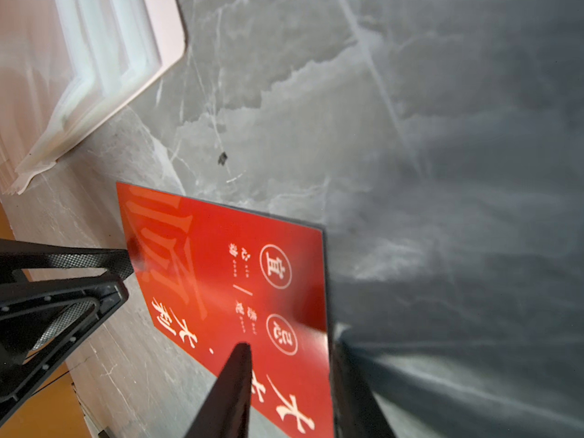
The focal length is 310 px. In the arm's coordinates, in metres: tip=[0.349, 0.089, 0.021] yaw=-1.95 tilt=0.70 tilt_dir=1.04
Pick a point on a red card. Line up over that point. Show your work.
Red card: at (230, 268)
Where the gripper would land: (312, 337)
Gap right in the picture ≈ -0.040 m
Gap up in the picture ≈ 0.007 m
Picture right, in the arm's axes = (cos(yaw), sin(yaw)) = (cos(-1.95), sin(-1.95)) = (-0.370, -0.929)
Picture up, in the arm's axes = (-sin(yaw), cos(yaw)) = (0.929, -0.370)
Move = gap right * picture right + gap up * picture up = -0.040 * (-0.370, -0.929) + 0.007 * (0.929, -0.370) = (0.021, 0.035) m
Goal = tip + move = (0.349, 0.089) + (0.021, 0.035) = (0.370, 0.124) m
Length of the move = sqrt(0.021^2 + 0.035^2) = 0.041 m
Lined up before moving (within 0.02 m)? 0.041 >= 0.02, so no
